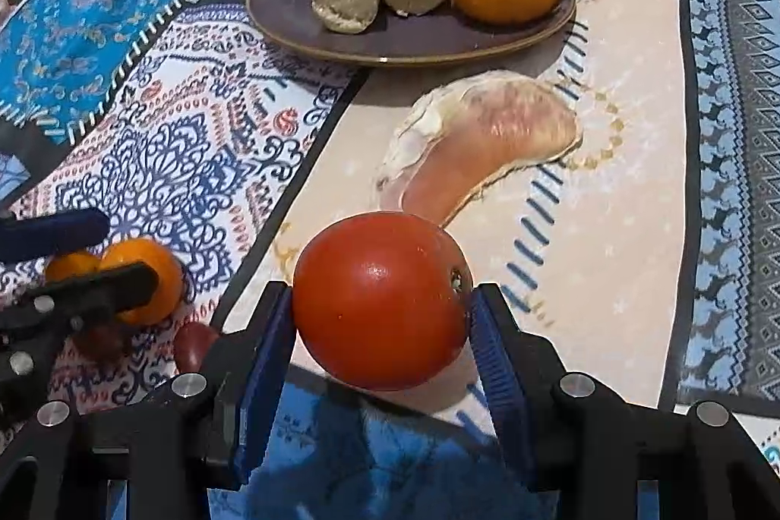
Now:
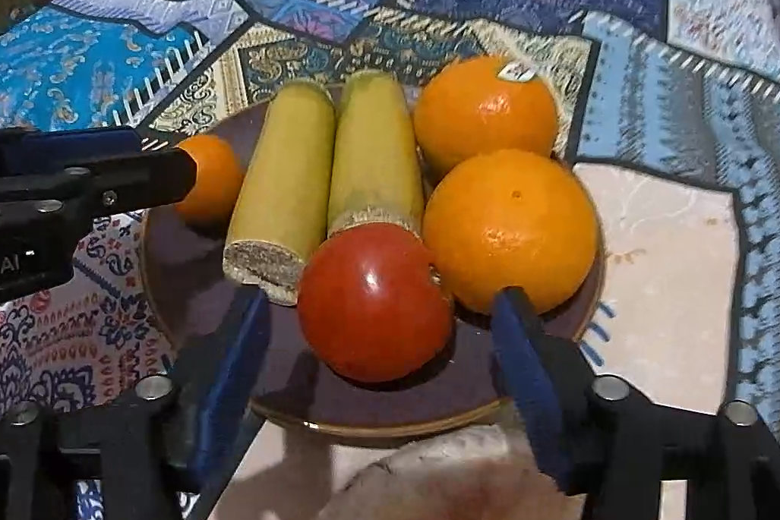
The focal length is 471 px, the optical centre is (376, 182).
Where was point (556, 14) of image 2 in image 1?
out of view
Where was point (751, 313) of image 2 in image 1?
[699, 37]
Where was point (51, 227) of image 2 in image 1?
on the gripper
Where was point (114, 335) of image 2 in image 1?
[221, 90]
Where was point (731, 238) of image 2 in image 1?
out of view
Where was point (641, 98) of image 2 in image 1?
out of view
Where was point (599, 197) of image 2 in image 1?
out of view
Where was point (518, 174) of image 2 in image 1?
out of view
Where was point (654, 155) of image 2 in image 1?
out of view
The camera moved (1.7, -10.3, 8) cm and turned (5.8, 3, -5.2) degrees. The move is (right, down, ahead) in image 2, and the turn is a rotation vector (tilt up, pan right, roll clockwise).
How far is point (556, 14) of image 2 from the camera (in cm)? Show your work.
In image 1: out of view, so can't triangulate
Depth by eye: about 30.0 cm
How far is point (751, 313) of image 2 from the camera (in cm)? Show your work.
In image 1: (699, 37)
Lens distortion: too large to triangulate
Depth by eye: about 15.0 cm
